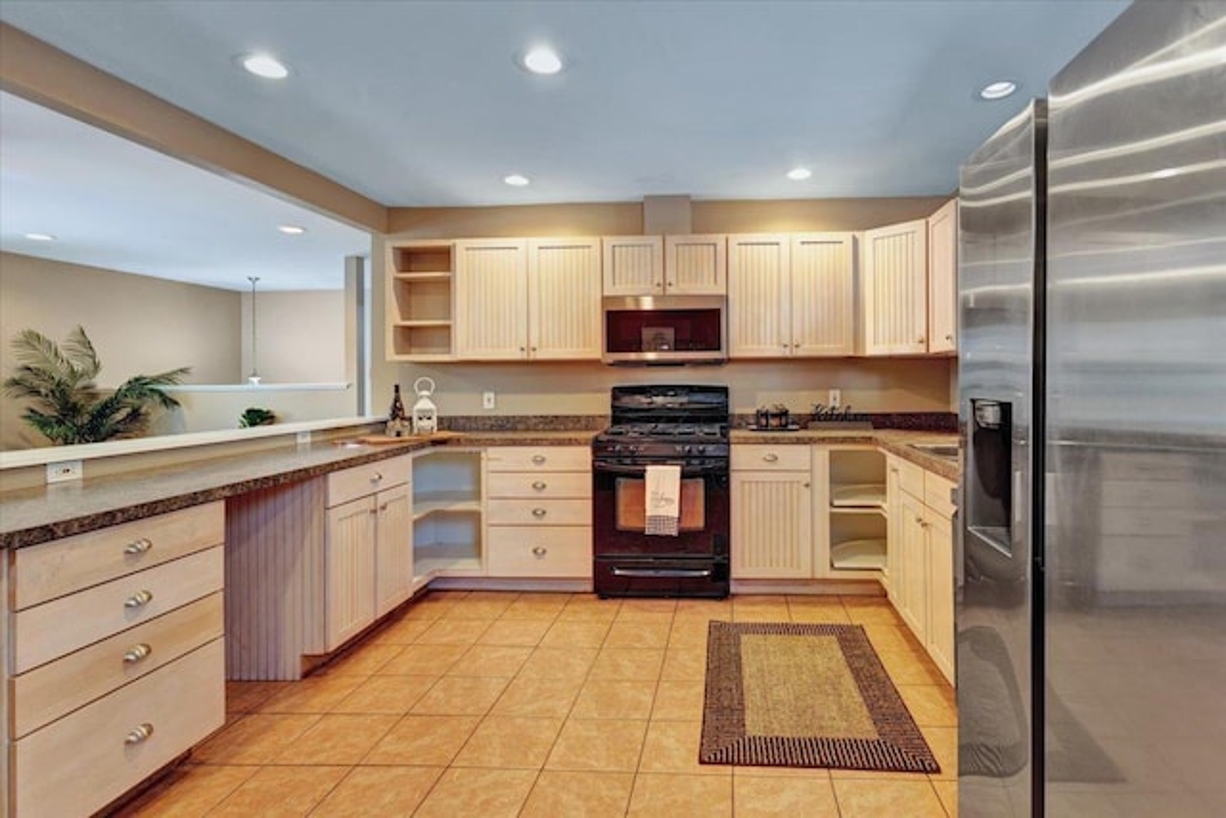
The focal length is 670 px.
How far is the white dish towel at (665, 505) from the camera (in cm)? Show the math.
Edge pixels: (663, 464), (663, 536)
Actual size: about 38.5 cm
Size in the image = 536 - 464 = 72 px
Distance = focal length * actual size / size in the image = 670 * 38.5 / 72 = 358.3 cm
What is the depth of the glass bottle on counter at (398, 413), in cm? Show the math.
Edge pixels: (399, 384), (392, 436)
Actual size: about 31.8 cm
Size in the image = sqrt((399 - 392)^2 + (436 - 384)^2) = 52 px
Distance = focal length * actual size / size in the image = 670 * 31.8 / 52 = 409.7 cm
